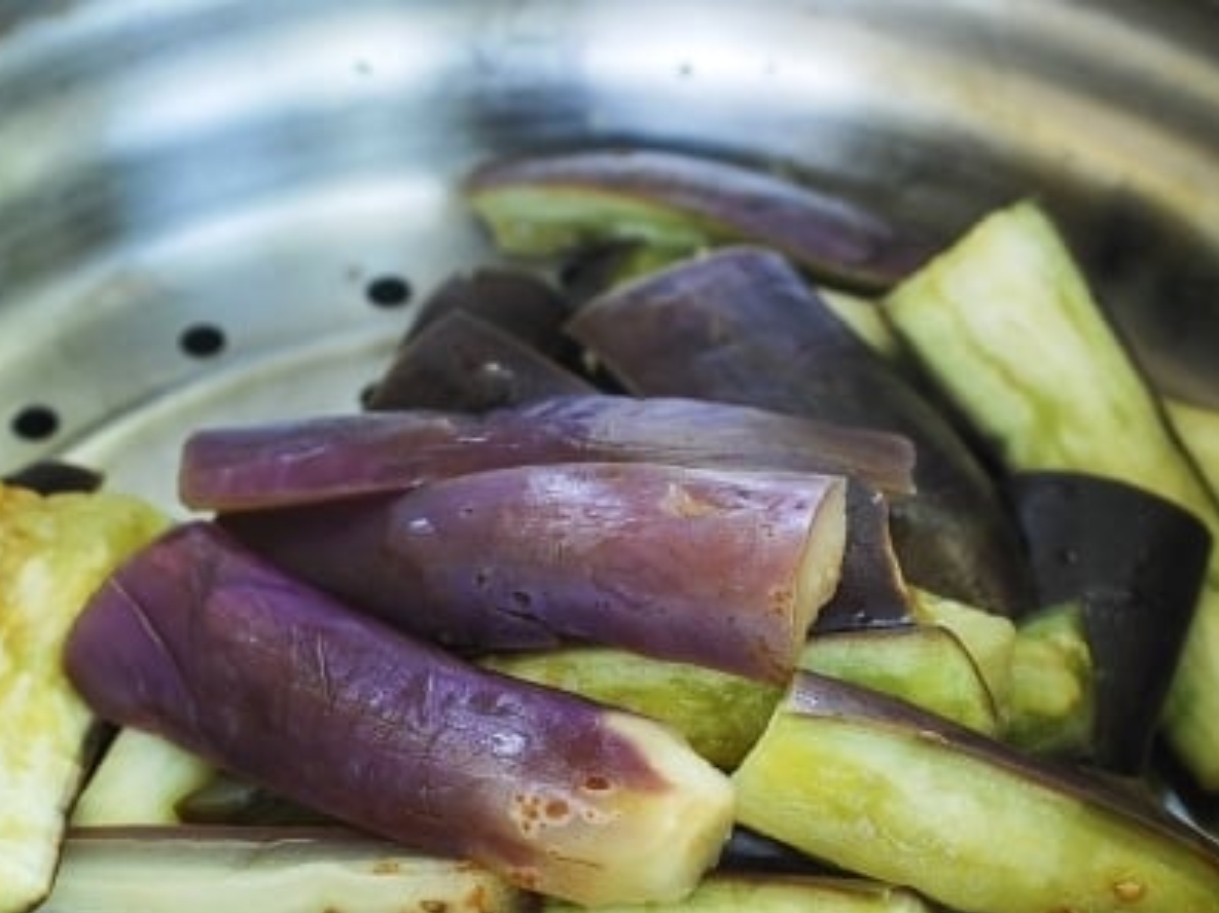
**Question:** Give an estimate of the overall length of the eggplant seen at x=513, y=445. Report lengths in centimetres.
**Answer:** My estimate is 8.0 cm.

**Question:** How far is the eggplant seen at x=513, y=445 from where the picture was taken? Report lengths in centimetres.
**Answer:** 40.4 cm from the camera.

